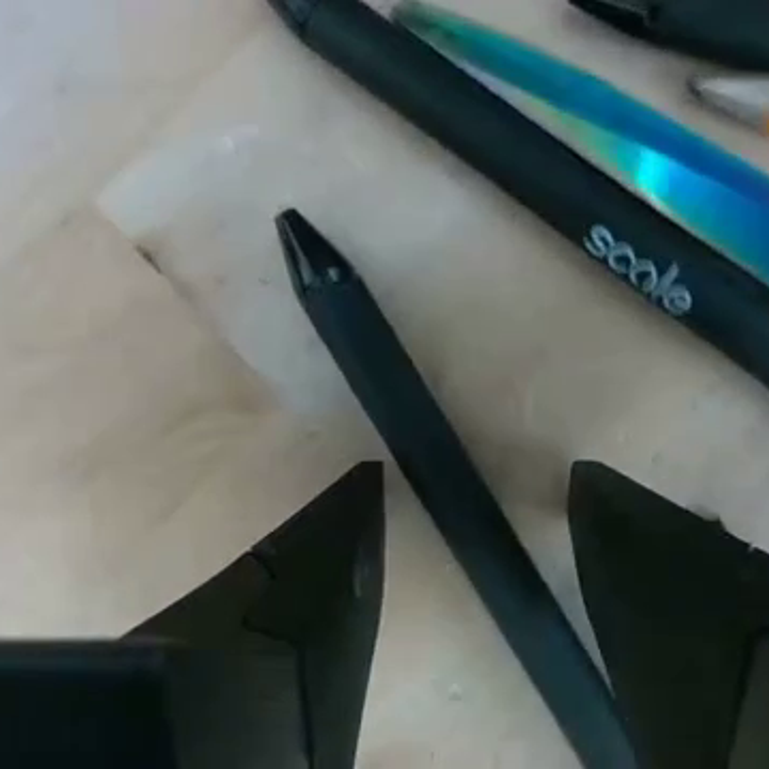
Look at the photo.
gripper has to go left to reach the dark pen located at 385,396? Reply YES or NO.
YES
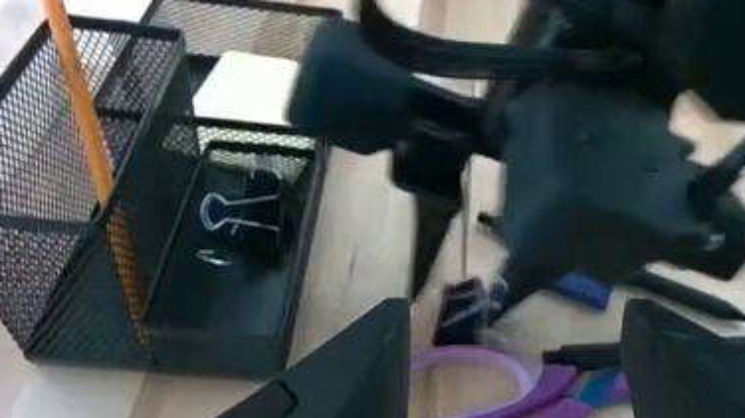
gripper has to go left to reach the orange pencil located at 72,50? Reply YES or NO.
YES
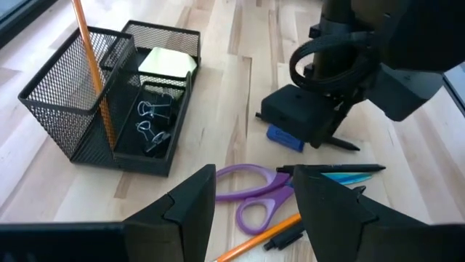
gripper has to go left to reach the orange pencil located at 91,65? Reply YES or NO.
YES
